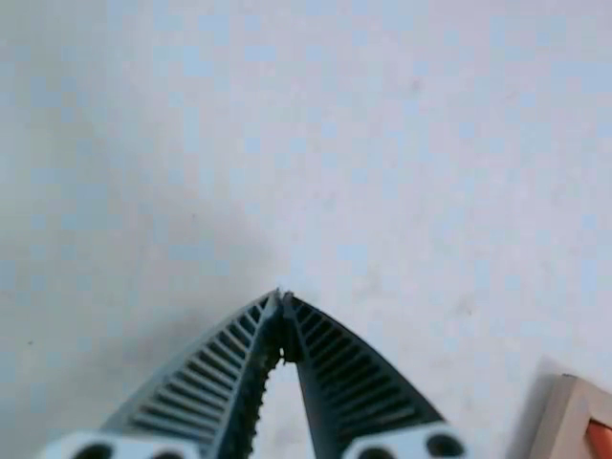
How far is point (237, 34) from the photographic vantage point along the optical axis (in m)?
0.166

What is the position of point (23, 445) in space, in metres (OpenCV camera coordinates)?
(-0.087, 0.067, 0.132)

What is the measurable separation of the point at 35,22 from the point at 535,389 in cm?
22.3

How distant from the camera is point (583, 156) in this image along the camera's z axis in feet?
0.562

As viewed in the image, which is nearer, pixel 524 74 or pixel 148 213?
pixel 148 213

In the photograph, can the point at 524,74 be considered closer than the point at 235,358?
No

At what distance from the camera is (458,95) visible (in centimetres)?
17.1

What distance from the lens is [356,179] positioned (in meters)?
0.160

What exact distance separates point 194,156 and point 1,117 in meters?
0.068

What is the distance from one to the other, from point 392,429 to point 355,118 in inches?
4.60

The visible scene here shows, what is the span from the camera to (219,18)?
0.166 m

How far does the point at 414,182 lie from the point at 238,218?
67 mm

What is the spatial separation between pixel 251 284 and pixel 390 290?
0.049m

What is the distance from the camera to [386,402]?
0.083m

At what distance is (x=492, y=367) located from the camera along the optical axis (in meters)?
0.152

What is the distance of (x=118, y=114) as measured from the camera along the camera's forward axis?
0.155 meters

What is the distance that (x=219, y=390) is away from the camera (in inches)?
3.43

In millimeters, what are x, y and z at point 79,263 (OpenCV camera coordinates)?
(-75, 12, 144)

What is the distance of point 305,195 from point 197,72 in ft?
0.202

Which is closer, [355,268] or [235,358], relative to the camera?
[235,358]

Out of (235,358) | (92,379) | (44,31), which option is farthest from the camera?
(44,31)

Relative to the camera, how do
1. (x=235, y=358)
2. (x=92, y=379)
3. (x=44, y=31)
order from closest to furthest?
(x=235, y=358) → (x=92, y=379) → (x=44, y=31)

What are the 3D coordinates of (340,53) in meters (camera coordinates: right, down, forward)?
(0.014, -0.068, 0.169)
